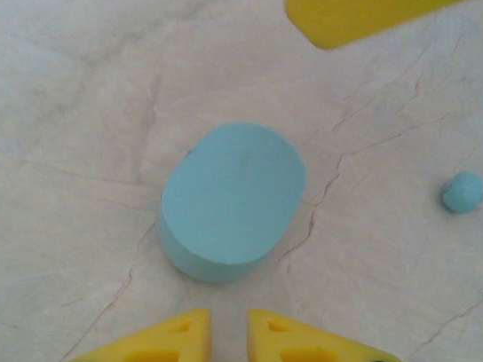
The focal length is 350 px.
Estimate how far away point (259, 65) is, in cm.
19.1
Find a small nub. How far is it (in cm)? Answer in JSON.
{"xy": [464, 192], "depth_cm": 15.9}
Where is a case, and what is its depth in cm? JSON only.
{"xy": [233, 200], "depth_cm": 11.0}
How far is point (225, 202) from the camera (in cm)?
10.9
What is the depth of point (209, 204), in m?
0.107
